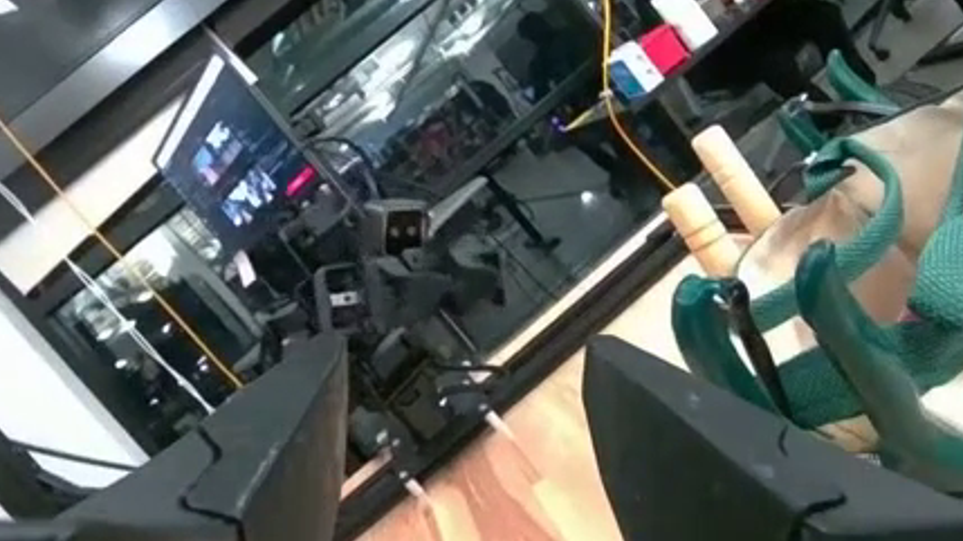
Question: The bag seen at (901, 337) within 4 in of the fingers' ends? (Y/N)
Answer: N

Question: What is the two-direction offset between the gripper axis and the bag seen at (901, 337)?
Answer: right: 5.4 in; down: 1.9 in

